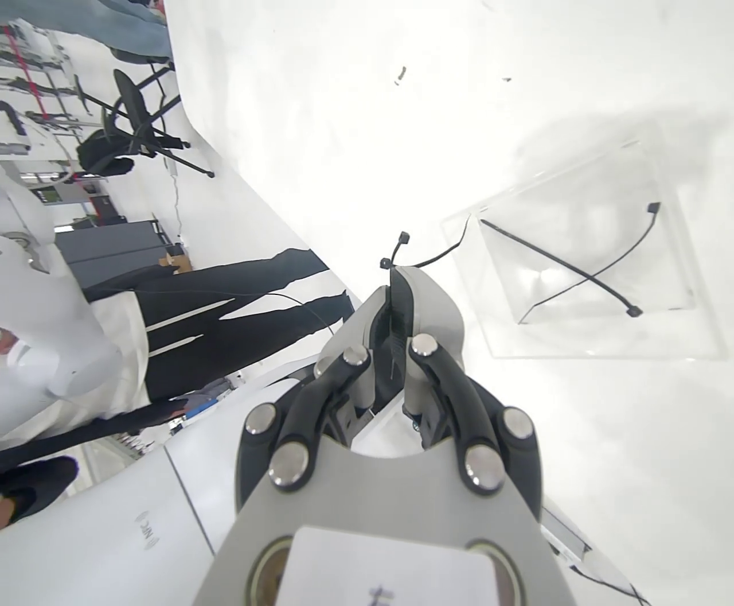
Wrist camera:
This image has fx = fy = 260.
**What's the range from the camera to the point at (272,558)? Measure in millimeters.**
Estimated at 45 mm.

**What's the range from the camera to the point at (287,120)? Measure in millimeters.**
Estimated at 282 mm.

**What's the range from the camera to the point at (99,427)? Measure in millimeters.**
Estimated at 608 mm.

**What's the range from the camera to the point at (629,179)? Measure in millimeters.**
Estimated at 123 mm.

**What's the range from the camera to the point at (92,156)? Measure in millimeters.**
Estimated at 1705 mm.

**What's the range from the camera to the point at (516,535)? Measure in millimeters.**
Estimated at 48 mm.

